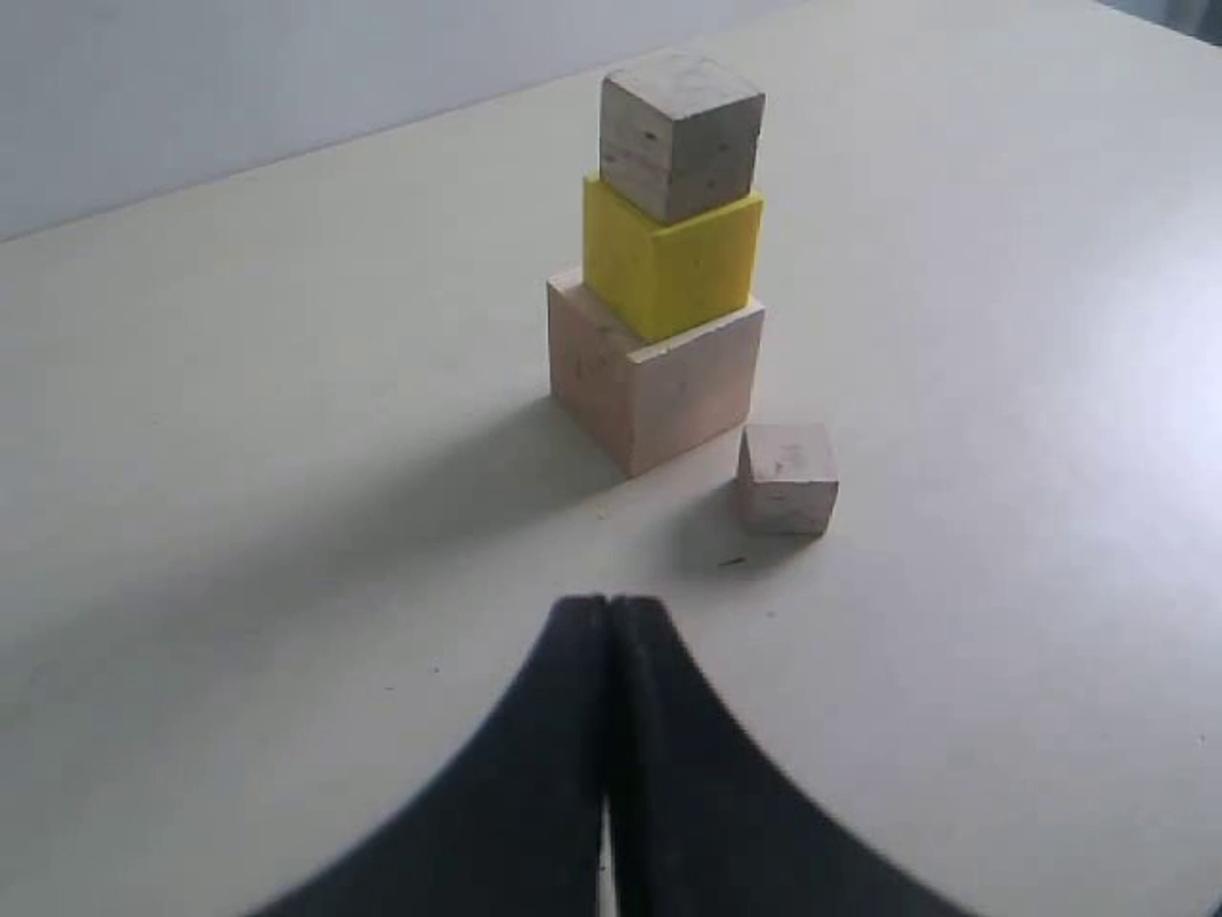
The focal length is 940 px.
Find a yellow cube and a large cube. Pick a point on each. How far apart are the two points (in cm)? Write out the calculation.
Yellow cube: pixel (673, 277), depth ≈ 42.1 cm
Large cube: pixel (652, 402), depth ≈ 45.7 cm
Difference in the image plane ≈ 5.6 cm
Depth difference = 45.7 − 42.1 = 3.6 cm
Total distance = √(difference in the image plane² + depth difference²) = √(5.6² + 3.6²) = 6.7 cm
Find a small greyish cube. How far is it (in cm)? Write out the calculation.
Position in the image: (680, 115)
Edges: (677, 221), (684, 55)
Apparent span = √((684 − 677)² + (221 − 55)²) = 166 px
Real span ≈ 7.1 cm
Depth = focal length × real span / apparent span = 940 × 7.1 / 166 = 40.2 cm
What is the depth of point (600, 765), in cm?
9.3
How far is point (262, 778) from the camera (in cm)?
37.2
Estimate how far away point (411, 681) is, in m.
0.404
